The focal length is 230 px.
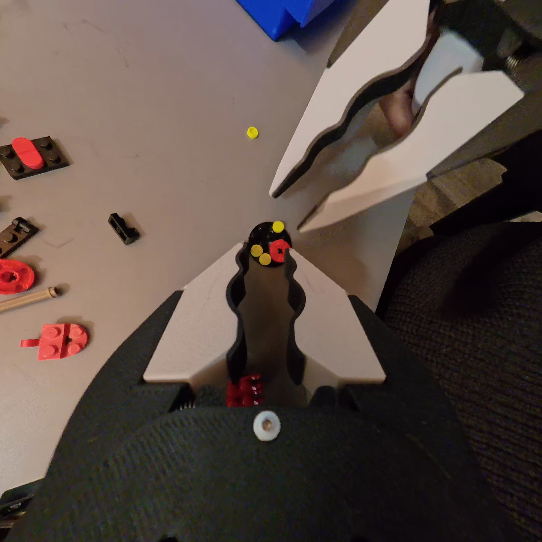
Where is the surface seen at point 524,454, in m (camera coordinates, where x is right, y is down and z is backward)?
(0.124, 0.090, -0.111)

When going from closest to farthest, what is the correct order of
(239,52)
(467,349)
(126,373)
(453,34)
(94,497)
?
(94,497) → (126,373) → (453,34) → (467,349) → (239,52)

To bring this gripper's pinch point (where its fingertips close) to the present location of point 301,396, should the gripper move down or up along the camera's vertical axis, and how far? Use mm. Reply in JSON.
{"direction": "down", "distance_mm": 98}

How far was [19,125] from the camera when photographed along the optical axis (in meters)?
0.119

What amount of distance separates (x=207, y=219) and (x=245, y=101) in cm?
10.1

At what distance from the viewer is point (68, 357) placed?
11.2 centimetres

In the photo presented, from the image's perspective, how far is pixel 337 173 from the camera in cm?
19.6

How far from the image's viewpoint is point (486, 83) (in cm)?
9.1

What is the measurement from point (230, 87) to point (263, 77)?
0.109 feet

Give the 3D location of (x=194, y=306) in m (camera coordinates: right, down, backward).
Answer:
(-0.030, 0.014, -0.088)

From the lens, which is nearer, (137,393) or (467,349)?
(137,393)

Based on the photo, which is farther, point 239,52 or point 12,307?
point 239,52

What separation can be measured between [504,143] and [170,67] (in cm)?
19.6

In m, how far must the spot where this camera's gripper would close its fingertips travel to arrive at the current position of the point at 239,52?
0.161

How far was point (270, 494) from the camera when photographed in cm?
4.1

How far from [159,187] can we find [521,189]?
1.282 ft

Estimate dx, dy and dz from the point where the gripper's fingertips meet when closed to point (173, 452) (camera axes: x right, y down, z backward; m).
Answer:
(-0.020, 0.051, 0.107)

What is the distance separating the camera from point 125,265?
127 millimetres

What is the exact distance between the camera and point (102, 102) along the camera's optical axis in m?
0.136

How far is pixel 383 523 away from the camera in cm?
3.8

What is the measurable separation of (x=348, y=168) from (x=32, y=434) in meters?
0.261

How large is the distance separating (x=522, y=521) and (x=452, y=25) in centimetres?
22.2

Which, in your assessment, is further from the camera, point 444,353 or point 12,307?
point 444,353

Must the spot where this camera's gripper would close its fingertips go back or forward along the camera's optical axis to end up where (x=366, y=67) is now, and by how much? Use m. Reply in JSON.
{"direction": "back", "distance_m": 0.050}

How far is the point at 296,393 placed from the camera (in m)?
0.151

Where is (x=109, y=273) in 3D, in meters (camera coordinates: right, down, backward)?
(-0.088, 0.001, -0.124)

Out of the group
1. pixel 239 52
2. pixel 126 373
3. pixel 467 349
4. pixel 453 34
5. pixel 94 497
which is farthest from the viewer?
pixel 239 52
